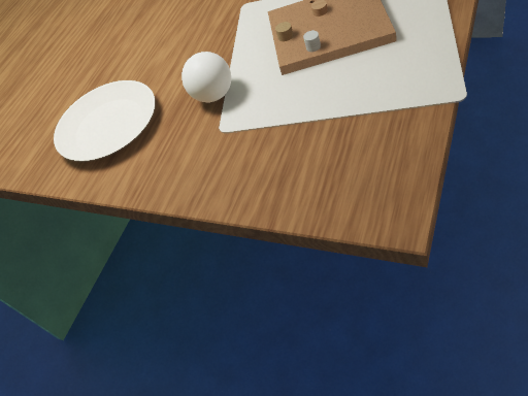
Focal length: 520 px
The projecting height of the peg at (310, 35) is 2 centimeters.
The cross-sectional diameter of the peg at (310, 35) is 2 centimeters.
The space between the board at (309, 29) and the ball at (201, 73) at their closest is 7 centimeters.
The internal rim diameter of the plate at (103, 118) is 15 centimeters.
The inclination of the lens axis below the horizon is 50 degrees.
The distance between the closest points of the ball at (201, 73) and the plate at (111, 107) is 5 centimeters.
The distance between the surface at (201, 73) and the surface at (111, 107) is 18 centimeters.
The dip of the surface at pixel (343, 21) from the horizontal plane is 0 degrees.
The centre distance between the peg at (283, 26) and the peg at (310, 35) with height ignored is 5 centimeters.
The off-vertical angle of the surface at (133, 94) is 61 degrees.
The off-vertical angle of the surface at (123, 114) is 90 degrees.
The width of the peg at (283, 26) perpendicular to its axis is 2 centimeters.
